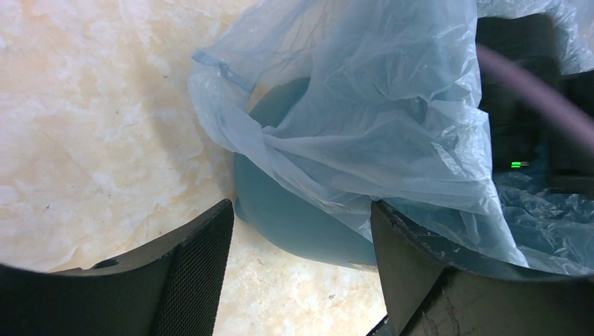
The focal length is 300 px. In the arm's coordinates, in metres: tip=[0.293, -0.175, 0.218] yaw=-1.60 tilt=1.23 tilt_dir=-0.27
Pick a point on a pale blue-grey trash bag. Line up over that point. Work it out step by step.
Pale blue-grey trash bag: at (380, 136)
Spot straight below the gripper: (191, 232)
Offset right in the image ≈ 0.015 m
Offset up in the image ≈ 0.027 m
Image right, in the arm's axes = (cos(yaw), sin(yaw)) = (cos(-1.60), sin(-1.60)) = (-0.029, -1.000)
Image up, in the arm's axes = (-sin(yaw), cos(yaw)) = (1.000, -0.029)
Move = offset right × image right + offset up × image up = 0.015 × (-0.029, -1.000) + 0.027 × (1.000, -0.029) = (0.027, -0.016) m
New position = tip + move = (0.293, -0.175) + (0.027, -0.016) = (0.320, -0.191) m
Distance to move = √(0.027² + (-0.016)²) = 0.031 m
Already lined up (within 0.02 m)? 0.031 ≥ 0.02, so no
